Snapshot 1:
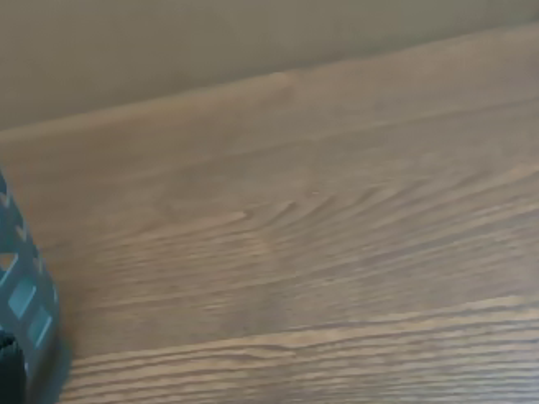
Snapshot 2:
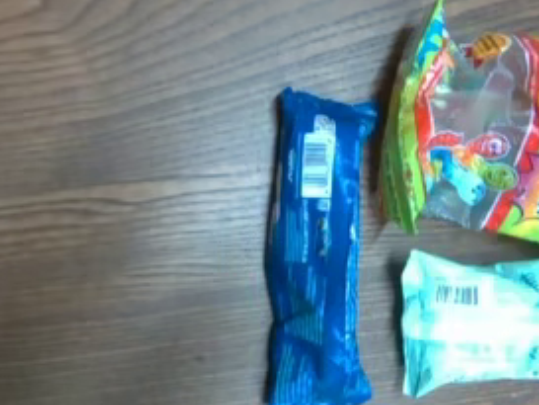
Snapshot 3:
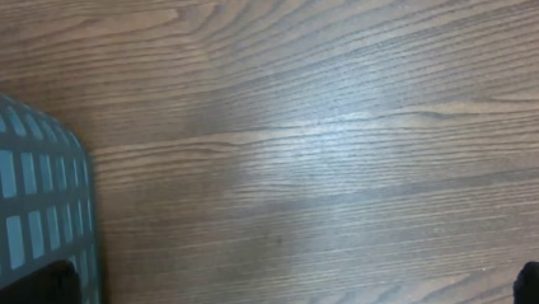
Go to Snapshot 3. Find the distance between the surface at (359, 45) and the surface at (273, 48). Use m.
0.082 meters

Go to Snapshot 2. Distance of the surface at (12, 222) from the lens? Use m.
0.368 meters

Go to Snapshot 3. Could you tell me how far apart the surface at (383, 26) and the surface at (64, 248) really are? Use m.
0.330 meters

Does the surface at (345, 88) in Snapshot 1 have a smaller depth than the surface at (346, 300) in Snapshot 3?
No

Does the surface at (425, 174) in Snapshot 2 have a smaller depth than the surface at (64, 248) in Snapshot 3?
No

